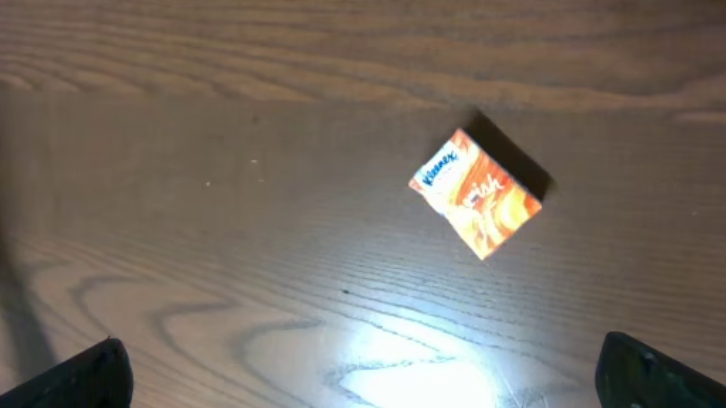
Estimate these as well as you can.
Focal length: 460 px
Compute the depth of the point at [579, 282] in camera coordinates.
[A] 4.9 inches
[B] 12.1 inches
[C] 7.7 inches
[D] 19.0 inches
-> B
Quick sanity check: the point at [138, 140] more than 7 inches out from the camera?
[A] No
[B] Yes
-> B
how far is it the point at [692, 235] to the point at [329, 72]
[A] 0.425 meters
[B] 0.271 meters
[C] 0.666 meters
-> B
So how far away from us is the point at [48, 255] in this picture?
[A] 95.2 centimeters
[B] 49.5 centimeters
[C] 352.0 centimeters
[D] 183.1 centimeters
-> B
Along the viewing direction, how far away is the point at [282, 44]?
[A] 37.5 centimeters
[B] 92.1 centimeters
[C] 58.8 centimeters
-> A
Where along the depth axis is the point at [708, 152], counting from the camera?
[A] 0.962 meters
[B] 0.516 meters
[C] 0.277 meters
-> C
